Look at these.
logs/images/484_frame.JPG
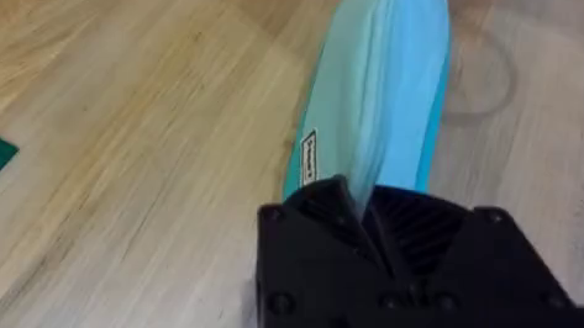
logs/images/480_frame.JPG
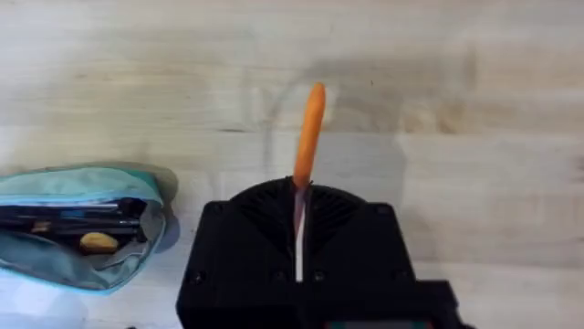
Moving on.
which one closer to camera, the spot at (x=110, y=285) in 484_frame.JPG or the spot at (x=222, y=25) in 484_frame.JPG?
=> the spot at (x=110, y=285) in 484_frame.JPG
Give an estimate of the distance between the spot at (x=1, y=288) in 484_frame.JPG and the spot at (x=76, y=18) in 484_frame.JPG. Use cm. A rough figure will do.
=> 21 cm
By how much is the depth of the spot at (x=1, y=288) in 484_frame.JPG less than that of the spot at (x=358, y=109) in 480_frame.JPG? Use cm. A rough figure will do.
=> 11 cm
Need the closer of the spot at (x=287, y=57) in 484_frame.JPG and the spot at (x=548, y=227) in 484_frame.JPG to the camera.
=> the spot at (x=548, y=227) in 484_frame.JPG
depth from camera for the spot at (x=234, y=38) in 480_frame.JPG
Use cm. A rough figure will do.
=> 34 cm
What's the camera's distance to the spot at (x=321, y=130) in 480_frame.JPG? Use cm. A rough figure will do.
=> 35 cm
